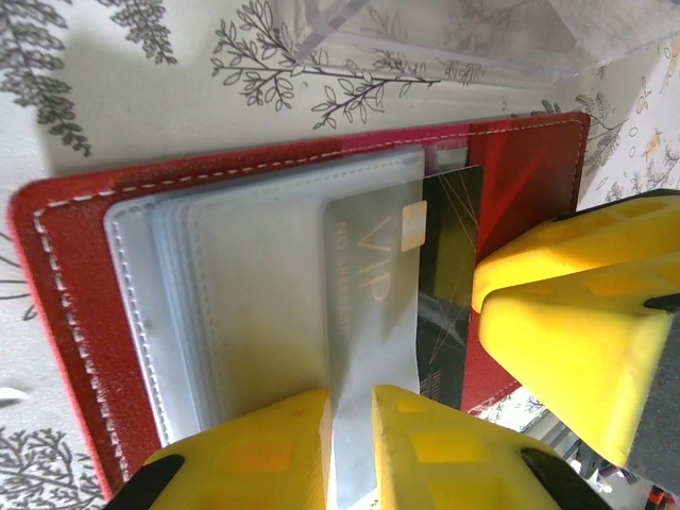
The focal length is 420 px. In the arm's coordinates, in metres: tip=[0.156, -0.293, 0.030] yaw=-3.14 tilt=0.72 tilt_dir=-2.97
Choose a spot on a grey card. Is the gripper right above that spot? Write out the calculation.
Grey card: pixel (367, 276)
Going straight down, the gripper lands at: (339, 397)
Error right in the picture ≈ 0.007 m
Error up in the picture ≈ 0.029 m
Picture right, in the arm's axes = (cos(yaw), sin(yaw)) = (cos(-3.14), sin(-3.14)) = (-1.000, -0.002)
Picture up, in the arm's axes = (-sin(yaw), cos(yaw)) = (0.002, -1.000)
Move = error right * picture right + error up * picture up = 0.007 * (-1.000, -0.002) + 0.029 * (0.002, -1.000) = (-0.007, -0.029) m
Target = tip + move = (0.156, -0.293) + (-0.007, -0.029) = (0.149, -0.322) m
Distance to move = sqrt((-0.007)^2 + (-0.029)^2) = 0.030 m
Lined up (within 0.02 m)? 0.030 >= 0.02, so no
